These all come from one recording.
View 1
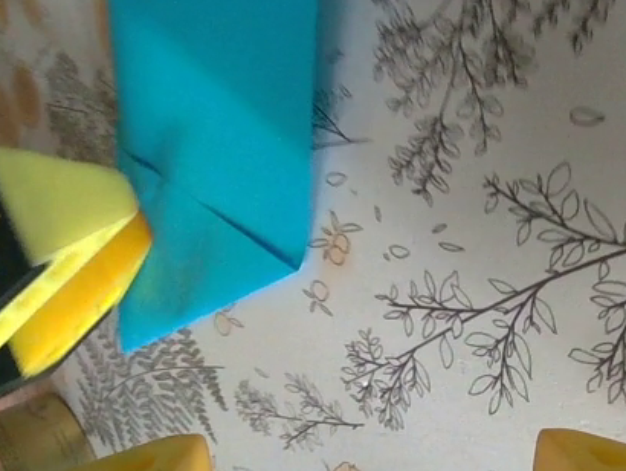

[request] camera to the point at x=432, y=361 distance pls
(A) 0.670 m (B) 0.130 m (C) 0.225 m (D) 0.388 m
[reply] (B) 0.130 m
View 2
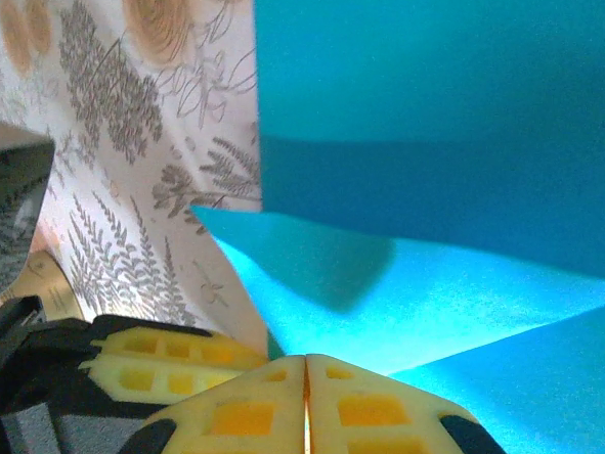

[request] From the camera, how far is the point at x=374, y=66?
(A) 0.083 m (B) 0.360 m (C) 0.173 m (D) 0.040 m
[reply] (A) 0.083 m
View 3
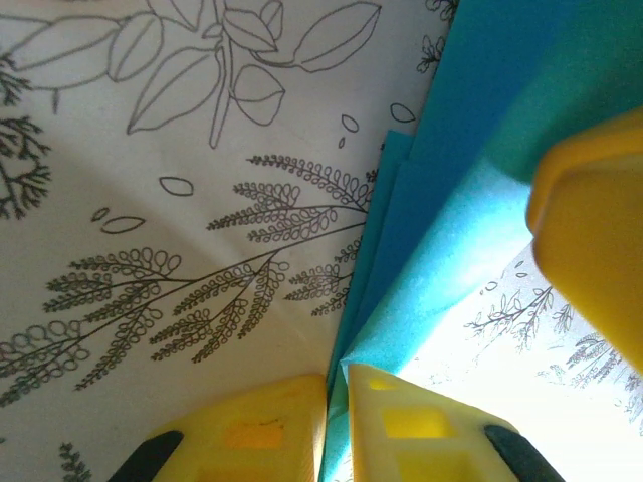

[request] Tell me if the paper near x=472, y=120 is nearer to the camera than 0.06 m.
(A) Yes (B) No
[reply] (B) No
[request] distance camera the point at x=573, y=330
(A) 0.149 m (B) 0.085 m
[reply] (A) 0.149 m
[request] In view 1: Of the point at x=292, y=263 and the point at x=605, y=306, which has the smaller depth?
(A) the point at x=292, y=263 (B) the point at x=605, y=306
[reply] (B) the point at x=605, y=306
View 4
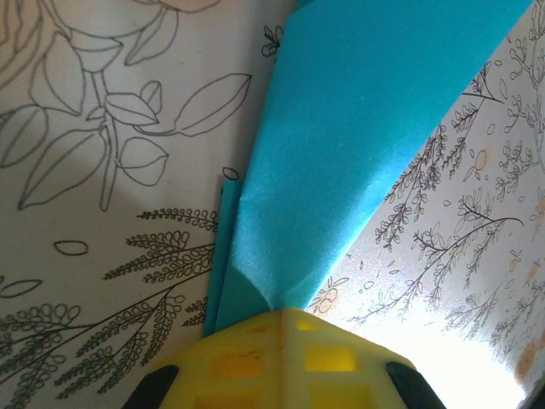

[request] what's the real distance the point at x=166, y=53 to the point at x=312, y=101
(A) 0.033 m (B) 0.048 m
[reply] (A) 0.033 m
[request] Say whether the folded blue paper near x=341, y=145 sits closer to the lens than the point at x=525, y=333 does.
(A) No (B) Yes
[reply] (B) Yes
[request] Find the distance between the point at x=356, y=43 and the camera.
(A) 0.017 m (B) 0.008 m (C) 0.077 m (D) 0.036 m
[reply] (C) 0.077 m
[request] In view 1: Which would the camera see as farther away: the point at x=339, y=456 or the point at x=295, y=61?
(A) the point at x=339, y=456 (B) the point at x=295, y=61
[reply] (A) the point at x=339, y=456
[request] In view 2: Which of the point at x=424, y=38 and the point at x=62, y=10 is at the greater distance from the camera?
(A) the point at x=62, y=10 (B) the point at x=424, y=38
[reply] (A) the point at x=62, y=10
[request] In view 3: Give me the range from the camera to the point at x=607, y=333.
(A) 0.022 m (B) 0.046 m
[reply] (B) 0.046 m
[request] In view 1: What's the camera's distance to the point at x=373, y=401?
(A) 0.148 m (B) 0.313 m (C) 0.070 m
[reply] (A) 0.148 m
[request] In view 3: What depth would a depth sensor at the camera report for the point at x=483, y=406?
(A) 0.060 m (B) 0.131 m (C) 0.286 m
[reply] (B) 0.131 m
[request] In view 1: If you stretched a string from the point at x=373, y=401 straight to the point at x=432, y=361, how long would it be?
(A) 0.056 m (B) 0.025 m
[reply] (B) 0.025 m
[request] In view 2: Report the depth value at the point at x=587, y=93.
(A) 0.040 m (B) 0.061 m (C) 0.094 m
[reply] (B) 0.061 m
